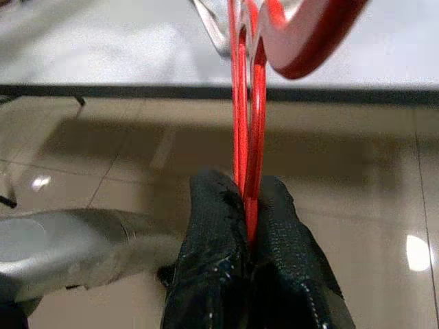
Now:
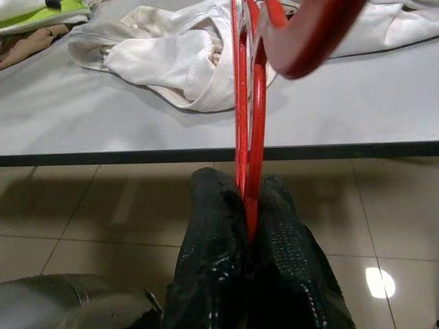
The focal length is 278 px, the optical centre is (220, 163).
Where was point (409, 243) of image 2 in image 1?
out of view
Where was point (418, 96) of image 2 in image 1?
out of view
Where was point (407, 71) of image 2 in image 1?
out of view
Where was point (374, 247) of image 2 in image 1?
[426, 218]
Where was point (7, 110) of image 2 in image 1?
[51, 35]
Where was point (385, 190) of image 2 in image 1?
out of view
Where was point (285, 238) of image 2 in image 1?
on the gripper
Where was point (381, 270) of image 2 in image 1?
[430, 242]
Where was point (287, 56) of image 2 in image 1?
on the gripper
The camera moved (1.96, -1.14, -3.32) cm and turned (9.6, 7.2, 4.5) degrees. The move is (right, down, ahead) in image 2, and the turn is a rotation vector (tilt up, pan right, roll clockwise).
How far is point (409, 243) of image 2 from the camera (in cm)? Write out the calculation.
Match in image 1: out of view, so can't triangulate
Estimated depth: about 81.6 cm
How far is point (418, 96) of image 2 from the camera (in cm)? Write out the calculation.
Match in image 1: out of view, so can't triangulate
Estimated depth: about 22.8 cm
